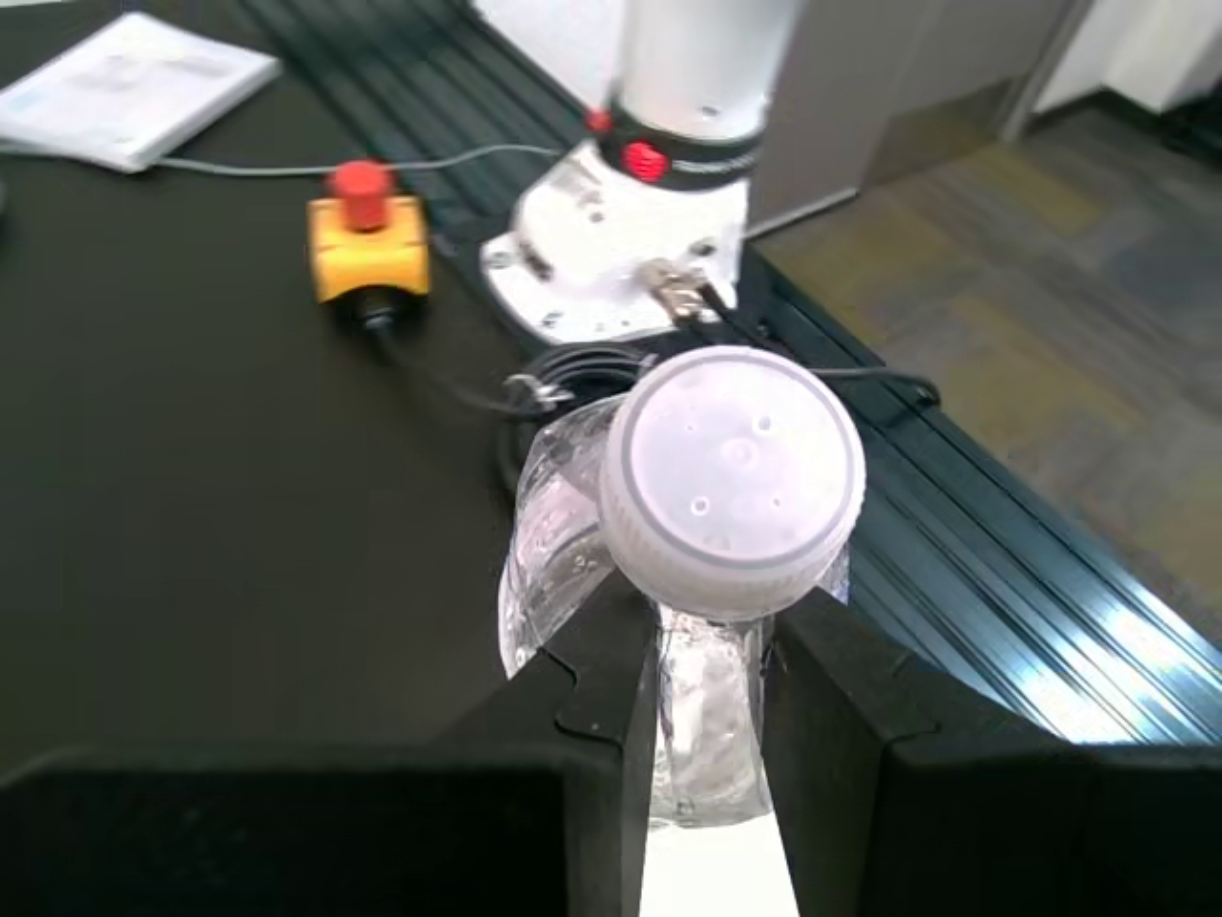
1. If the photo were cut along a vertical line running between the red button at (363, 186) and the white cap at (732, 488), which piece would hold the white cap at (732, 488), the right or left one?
Right.
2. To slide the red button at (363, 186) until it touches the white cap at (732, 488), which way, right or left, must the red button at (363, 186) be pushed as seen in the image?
Right.
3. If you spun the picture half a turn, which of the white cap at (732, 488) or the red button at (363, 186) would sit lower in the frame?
The red button.
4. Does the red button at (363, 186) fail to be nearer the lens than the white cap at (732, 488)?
Yes.
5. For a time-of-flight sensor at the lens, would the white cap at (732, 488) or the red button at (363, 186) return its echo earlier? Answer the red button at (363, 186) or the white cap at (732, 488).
The white cap.
